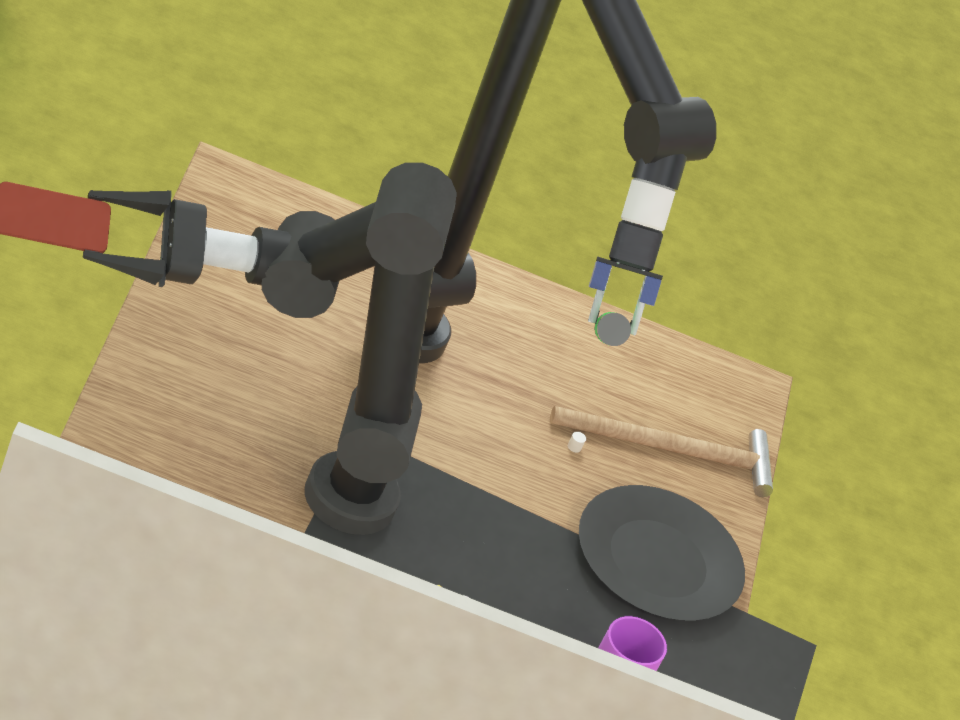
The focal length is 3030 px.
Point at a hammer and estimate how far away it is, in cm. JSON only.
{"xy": [678, 444], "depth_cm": 427.3}
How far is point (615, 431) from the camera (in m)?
4.253
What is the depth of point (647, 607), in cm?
402.8
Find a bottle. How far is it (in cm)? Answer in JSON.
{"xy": [612, 328], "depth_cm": 379.2}
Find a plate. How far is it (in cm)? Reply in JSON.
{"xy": [662, 552], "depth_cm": 413.1}
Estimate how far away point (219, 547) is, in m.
3.338
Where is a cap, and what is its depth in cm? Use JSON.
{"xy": [576, 442], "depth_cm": 421.1}
